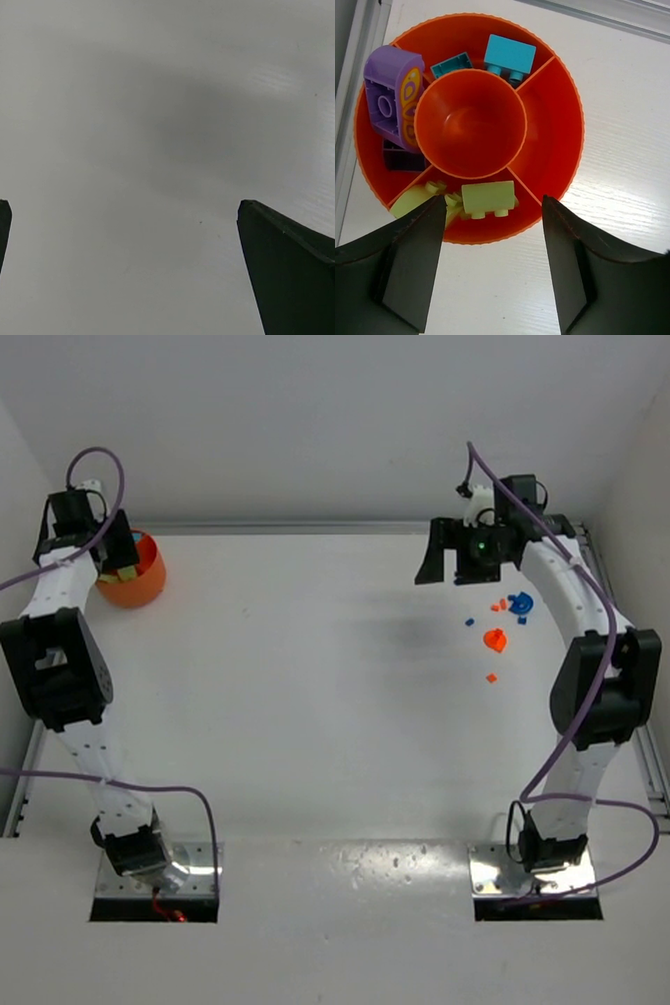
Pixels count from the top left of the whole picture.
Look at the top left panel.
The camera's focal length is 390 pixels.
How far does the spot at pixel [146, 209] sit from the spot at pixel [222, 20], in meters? approx. 0.166 meters
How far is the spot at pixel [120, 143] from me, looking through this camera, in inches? approx. 13.2 inches
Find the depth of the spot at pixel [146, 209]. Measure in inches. approx. 13.4 inches
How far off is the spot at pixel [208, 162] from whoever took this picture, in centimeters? approx. 31.4 centimeters
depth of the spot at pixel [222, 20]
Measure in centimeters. approx. 28.8 centimeters
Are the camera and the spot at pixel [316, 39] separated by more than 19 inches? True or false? false
